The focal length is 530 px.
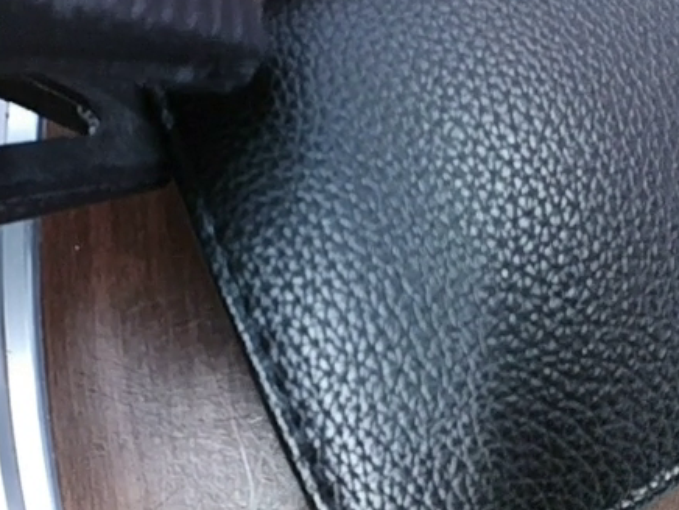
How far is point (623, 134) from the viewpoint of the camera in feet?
0.237

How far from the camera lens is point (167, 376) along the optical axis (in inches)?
4.54

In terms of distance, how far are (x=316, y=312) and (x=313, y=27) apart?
47mm

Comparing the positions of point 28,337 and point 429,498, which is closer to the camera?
point 429,498

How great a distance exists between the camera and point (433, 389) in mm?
69

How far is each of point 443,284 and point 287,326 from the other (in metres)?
0.022

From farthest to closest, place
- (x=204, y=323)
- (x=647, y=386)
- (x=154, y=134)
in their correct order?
1. (x=204, y=323)
2. (x=154, y=134)
3. (x=647, y=386)

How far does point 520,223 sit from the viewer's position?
0.072 metres

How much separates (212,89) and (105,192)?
24 millimetres

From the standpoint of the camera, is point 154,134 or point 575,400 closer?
point 575,400

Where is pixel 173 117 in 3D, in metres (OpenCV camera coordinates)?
(-0.028, -0.023, 0.085)

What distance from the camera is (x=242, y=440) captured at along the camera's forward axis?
11.3 centimetres

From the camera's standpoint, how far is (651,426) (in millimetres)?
63

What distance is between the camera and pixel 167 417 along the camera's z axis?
4.52 inches

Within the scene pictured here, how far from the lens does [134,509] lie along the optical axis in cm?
11.5

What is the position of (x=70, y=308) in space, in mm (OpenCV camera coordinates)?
(-67, 13, 119)

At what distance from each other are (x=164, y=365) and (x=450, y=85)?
0.086 metres

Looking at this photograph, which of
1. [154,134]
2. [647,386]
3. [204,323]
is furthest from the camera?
[204,323]

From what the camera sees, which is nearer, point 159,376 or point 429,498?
point 429,498

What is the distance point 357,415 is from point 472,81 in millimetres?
52

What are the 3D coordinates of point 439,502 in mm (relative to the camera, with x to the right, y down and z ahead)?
(14, 33, 65)

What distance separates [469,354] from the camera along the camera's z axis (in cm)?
6.9
